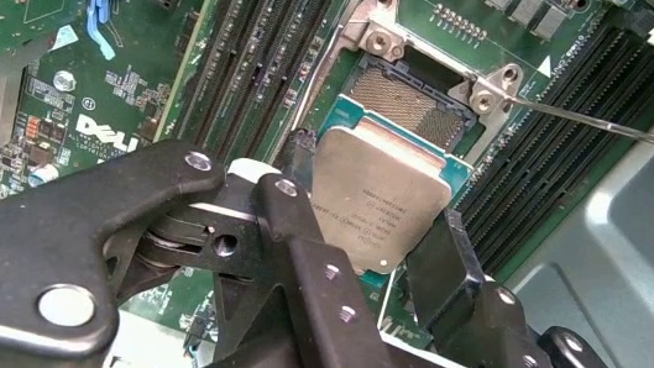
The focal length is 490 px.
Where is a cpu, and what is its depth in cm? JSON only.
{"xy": [386, 206], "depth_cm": 14.7}
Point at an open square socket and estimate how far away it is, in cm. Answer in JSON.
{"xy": [414, 93], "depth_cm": 18.5}
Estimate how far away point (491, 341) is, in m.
0.100
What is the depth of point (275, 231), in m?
0.095
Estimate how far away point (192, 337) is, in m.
0.243
